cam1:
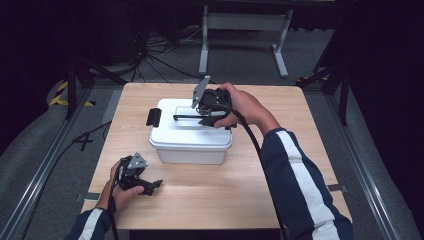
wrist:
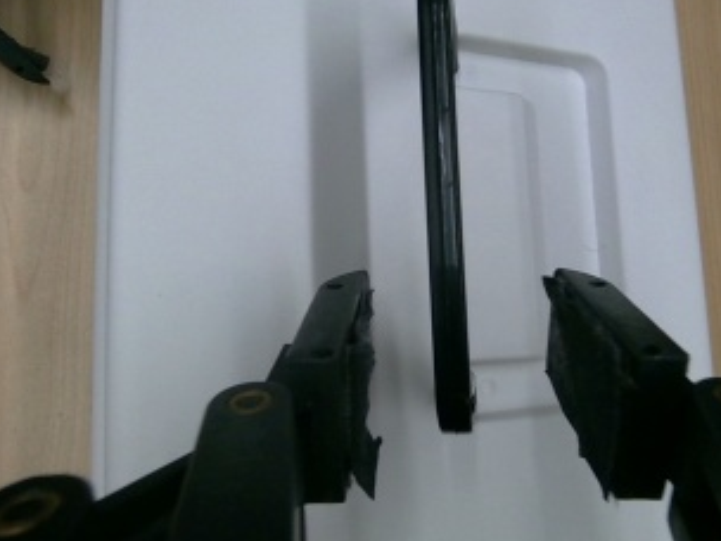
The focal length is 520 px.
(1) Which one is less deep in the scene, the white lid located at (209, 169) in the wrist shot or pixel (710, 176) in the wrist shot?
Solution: white lid located at (209, 169) in the wrist shot
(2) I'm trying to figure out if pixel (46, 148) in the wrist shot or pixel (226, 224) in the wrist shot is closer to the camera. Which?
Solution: pixel (226, 224) in the wrist shot
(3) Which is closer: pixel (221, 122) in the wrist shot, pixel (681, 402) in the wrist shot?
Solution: pixel (681, 402) in the wrist shot
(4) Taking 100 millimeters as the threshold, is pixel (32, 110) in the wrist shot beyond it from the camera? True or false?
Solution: True.
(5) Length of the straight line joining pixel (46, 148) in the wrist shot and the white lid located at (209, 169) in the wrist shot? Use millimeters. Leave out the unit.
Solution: 117
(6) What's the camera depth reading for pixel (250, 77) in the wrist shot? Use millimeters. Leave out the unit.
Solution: 205
